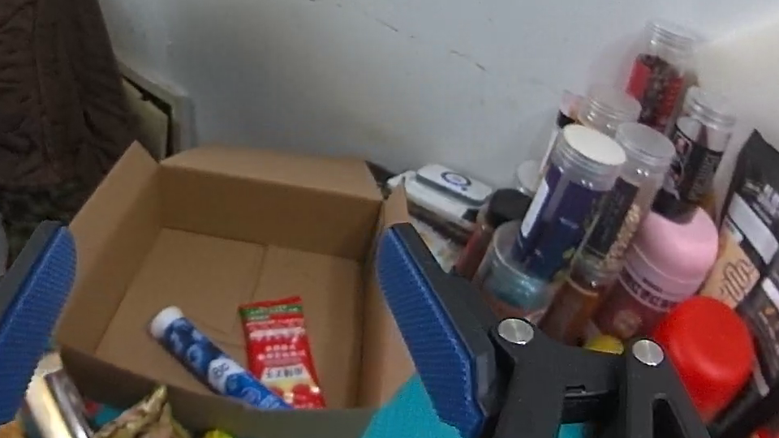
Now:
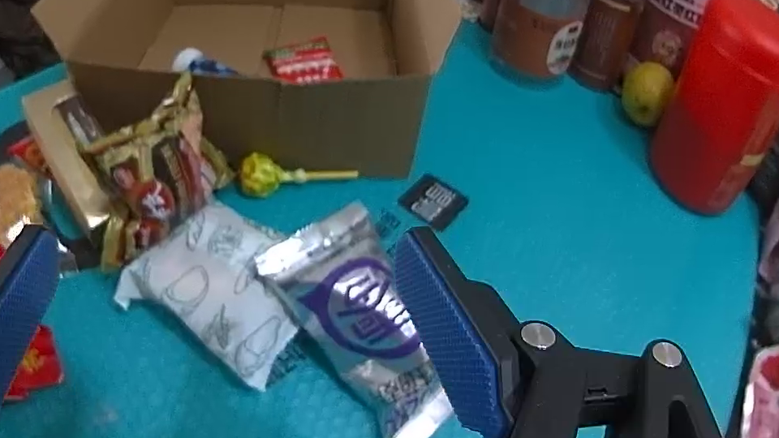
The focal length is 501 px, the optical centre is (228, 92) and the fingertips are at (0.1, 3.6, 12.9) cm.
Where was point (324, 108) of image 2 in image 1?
[282, 418]
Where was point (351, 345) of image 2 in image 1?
out of view
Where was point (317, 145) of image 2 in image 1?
[273, 434]
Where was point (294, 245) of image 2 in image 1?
out of view
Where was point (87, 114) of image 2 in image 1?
[70, 382]
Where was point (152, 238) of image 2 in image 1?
out of view
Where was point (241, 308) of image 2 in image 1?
out of view
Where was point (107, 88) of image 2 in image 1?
[90, 368]
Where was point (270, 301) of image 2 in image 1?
out of view
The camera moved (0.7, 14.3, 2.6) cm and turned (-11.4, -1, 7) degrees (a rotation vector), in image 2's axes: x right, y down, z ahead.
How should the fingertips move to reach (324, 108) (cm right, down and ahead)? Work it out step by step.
Same point in image 1: (282, 418)
Lens distortion: too large to triangulate
Estimated depth: about 29.0 cm
Right of the camera = (x - centre x) * depth / focal length = (324 - 228) * 29.0 / 501 = 5.6 cm
Down from the camera = (y - centre y) * depth / focal length = (108 - 92) * 29.0 / 501 = 0.9 cm
From the fingertips = (right, down, depth) - fingertips = (5.6, 0.9, 29.0) - (0.1, 3.6, 12.9) = (5.5, -2.7, 16.1) cm
Between the fingers? no
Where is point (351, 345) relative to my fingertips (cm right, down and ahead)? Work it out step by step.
Same point in image 1: out of view, so can't triangulate
Estimated depth: about 20.9 cm
Right of the camera: about 5.8 cm
Down from the camera: about 11.9 cm
From the fingertips = (right, down, depth) - fingertips = (5.8, 11.9, 20.9) - (0.1, 3.6, 12.9) = (5.7, 8.3, 8.0) cm
Between the fingers? no
